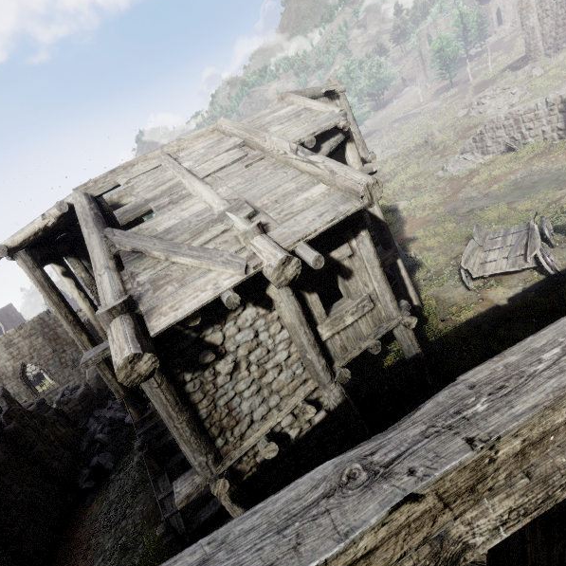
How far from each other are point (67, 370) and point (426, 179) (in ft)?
113

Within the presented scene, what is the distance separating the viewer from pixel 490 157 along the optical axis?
2076cm

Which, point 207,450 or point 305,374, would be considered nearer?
point 207,450

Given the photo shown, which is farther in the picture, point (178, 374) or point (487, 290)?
point (487, 290)

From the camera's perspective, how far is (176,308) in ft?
15.1

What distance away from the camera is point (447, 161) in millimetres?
23869

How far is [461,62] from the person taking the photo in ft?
226

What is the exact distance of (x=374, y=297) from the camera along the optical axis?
670cm

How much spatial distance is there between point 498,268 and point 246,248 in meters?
8.59

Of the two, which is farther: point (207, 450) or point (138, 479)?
point (138, 479)

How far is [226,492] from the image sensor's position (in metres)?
5.48

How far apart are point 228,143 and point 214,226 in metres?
3.62

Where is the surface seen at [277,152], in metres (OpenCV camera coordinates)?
(-0.14, -3.08, 7.05)

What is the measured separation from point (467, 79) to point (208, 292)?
6967cm

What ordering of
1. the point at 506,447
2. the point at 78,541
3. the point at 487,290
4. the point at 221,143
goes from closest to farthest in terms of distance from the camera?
the point at 506,447, the point at 221,143, the point at 487,290, the point at 78,541

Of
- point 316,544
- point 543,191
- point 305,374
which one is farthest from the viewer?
point 543,191

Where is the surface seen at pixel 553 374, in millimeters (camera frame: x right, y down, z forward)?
(1476, 494, 1709)

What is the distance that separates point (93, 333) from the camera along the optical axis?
2529 cm

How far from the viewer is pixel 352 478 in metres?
1.61

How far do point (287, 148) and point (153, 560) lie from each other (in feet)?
36.7

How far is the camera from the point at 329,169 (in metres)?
5.87

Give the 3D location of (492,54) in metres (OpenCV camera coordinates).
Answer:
(38.60, -42.29, 56.04)

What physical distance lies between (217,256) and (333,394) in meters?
3.62
